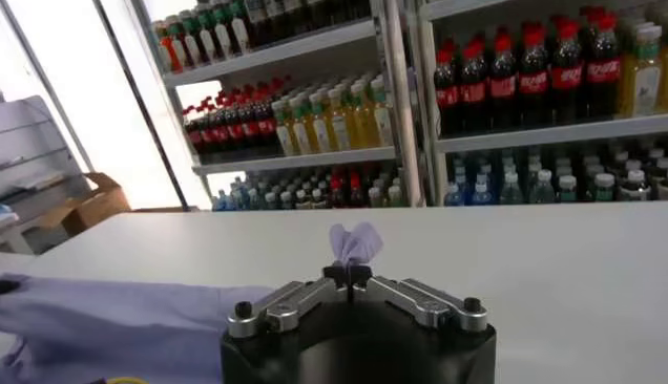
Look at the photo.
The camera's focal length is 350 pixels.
Q: Pixel (x=97, y=210) is it farther from camera than pixel (x=331, y=42)? Reply YES or NO.
A: YES
Q: How far back is pixel (x=38, y=85) relative to pixel (x=549, y=112), as seen by the camera? No need to be exact. Reply in plain English.
A: 174 cm farther.
Q: In terms of distance to the camera, which is greater: pixel (x=399, y=200) or pixel (x=38, y=221)? Reply in plain English.
A: It's pixel (x=38, y=221).
Q: Could you estimate how far pixel (x=535, y=148) is from the camera? No need to be exact. Reply in plain English.
A: It's 107 cm away.
